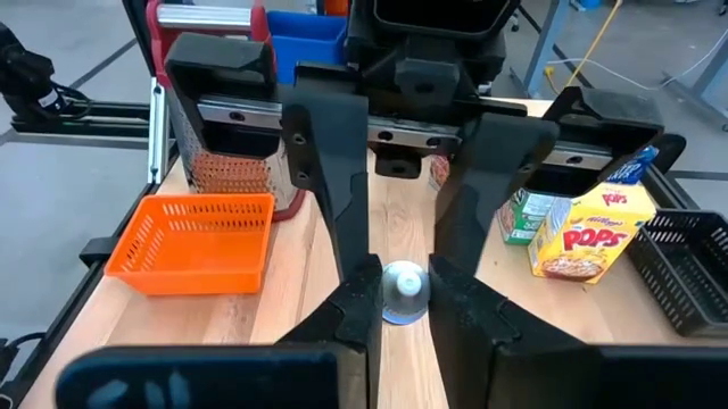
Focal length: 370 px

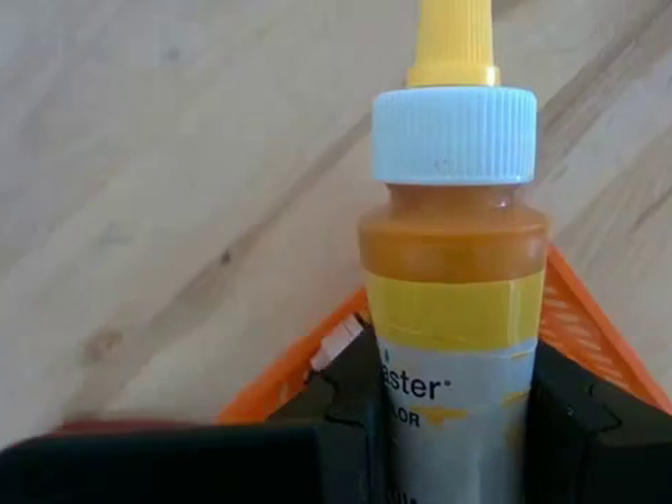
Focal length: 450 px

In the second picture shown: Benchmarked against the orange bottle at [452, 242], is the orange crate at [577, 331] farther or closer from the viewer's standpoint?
Farther
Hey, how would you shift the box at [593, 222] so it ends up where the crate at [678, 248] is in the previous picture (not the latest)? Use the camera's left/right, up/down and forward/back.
Right by 0.177 m, then down by 0.038 m, then forward by 0.106 m
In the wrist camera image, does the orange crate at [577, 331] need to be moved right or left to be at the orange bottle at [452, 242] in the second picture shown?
Left
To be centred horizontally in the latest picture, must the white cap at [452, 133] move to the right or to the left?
Left
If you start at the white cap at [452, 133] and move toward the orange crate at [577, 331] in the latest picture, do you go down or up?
Down
